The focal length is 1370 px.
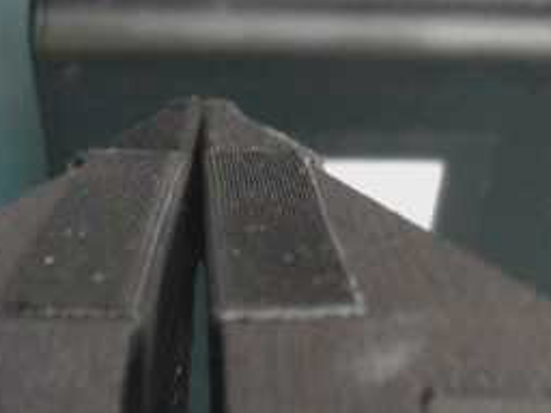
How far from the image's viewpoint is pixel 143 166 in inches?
4.98

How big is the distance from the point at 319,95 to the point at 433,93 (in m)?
0.022

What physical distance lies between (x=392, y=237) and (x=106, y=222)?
0.074ft

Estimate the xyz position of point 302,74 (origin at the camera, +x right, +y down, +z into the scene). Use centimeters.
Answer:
(0.5, -2.5, 25.7)

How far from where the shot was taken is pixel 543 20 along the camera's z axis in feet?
0.826

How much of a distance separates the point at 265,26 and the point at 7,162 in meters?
0.241

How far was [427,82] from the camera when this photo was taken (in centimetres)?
25.8

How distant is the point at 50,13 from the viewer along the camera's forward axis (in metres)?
0.250

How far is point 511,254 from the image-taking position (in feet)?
1.009

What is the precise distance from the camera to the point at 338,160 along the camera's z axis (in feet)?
0.911

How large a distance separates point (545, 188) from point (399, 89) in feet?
0.148

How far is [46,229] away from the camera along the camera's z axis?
0.107 meters

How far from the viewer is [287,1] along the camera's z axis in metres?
0.252

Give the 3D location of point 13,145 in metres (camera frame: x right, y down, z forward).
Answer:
(-0.092, -0.021, 0.478)

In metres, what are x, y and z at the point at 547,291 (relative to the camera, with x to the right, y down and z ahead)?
(0.063, 0.019, 0.321)

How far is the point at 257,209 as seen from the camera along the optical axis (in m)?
0.112
